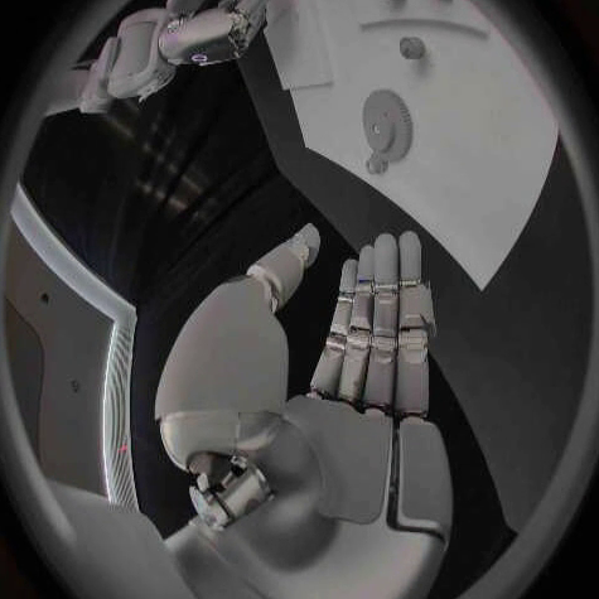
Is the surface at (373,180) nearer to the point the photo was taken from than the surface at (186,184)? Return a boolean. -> true
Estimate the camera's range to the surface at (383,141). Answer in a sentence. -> Its depth is about 123 millimetres.
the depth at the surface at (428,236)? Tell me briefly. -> 165 millimetres.
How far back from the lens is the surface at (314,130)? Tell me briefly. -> Maybe 270 millimetres.
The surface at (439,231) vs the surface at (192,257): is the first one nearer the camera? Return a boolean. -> true
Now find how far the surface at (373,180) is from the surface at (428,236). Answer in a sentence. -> It comes to 95 millimetres.
